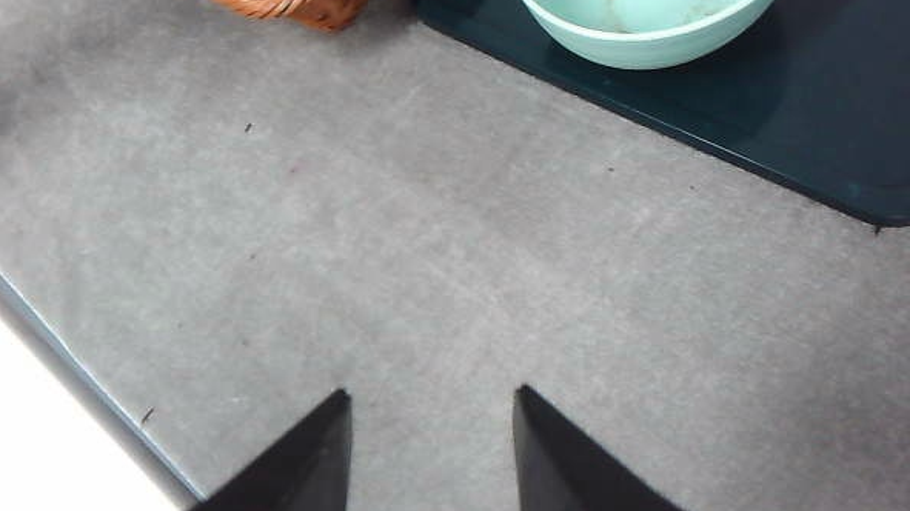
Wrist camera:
Calculate the end-effector-frame translation, excluding approach, that aligns the gripper with the dark rectangular plate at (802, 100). Answer in a sentence.
Answer: The gripper is lined up with the dark rectangular plate once it moves 15.3 centimeters right and 2.3 centimeters up.
Range to the dark rectangular plate? Answer in a sentence.
Answer: Judging by eye, the dark rectangular plate is 28.7 centimeters from the camera.
